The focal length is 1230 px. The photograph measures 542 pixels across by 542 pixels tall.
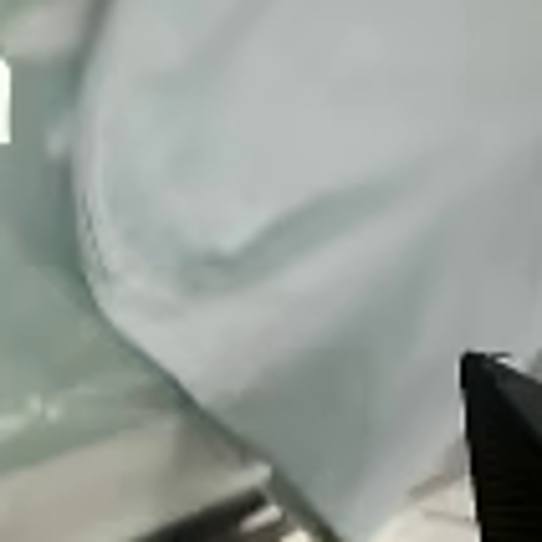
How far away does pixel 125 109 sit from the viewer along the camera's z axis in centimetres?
22.3

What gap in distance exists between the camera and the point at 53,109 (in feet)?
0.71

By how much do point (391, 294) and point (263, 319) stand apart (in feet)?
0.14

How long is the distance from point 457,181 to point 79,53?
0.12 m

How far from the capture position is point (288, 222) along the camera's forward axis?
27.1cm

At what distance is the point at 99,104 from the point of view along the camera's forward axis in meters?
0.22

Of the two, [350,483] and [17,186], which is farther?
[350,483]

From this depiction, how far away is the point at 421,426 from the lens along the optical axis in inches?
13.13

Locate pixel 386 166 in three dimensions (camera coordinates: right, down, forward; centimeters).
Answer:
(2.6, -2.4, 28.2)

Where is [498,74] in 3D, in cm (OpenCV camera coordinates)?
(5.5, -4.7, 29.4)

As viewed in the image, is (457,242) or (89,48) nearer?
(89,48)

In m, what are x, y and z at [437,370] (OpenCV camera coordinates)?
(0.044, 0.027, 0.332)

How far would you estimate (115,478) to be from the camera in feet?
0.98

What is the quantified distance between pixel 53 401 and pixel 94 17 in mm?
93

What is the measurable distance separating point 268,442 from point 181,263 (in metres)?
0.07

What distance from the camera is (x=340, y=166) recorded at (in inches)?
10.65

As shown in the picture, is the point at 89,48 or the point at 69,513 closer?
the point at 89,48

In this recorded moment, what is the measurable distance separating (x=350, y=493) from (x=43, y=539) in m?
0.08

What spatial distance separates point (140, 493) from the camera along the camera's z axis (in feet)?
1.02

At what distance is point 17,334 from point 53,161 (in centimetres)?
4.1

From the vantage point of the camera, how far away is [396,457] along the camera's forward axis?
1.086 feet
